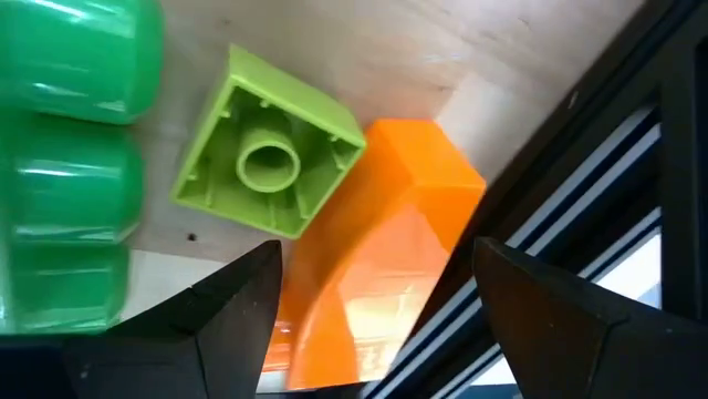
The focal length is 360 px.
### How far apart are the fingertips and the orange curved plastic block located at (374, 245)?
around 0.7in

